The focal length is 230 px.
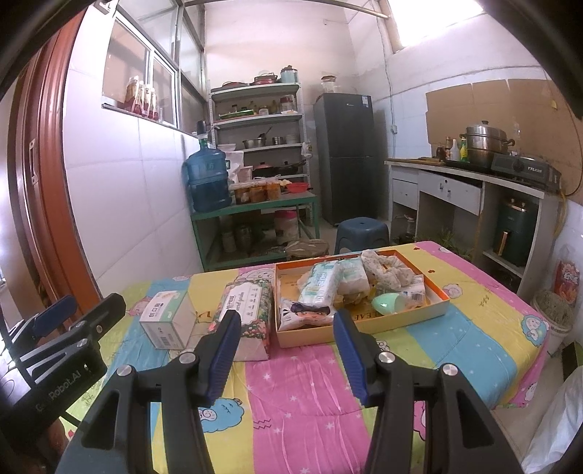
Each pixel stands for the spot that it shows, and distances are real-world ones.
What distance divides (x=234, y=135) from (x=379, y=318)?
265.7 cm

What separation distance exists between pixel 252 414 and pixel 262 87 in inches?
105.65

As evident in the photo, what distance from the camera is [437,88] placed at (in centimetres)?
127.8

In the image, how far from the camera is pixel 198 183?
4.377 ft

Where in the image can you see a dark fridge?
(344, 157)

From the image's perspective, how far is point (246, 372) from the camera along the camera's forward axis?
26.9cm

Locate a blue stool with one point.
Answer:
(361, 233)

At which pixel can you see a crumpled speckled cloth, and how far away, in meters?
(388, 270), 0.379 meters

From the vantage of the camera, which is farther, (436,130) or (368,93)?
(368,93)

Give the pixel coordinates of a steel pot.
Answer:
(485,144)

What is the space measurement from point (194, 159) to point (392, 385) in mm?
1492

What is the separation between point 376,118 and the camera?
2346 mm

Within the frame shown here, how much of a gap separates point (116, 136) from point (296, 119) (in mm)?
2287

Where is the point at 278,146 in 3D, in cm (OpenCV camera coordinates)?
(-13.9, -101.3, 235.5)

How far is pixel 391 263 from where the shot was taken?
1.327 ft

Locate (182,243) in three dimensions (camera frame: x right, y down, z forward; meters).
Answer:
(-0.603, 0.029, 1.138)

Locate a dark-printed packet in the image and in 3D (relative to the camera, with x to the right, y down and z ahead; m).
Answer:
(306,312), at (0.022, 0.112, 0.320)

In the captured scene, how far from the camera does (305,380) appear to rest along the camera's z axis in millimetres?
249

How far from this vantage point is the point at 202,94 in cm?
203.6

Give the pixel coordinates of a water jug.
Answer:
[208,182]

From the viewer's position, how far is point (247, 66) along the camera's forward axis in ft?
7.284

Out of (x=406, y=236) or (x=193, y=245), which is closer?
(x=193, y=245)

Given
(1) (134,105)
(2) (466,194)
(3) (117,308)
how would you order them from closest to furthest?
(3) (117,308) < (1) (134,105) < (2) (466,194)
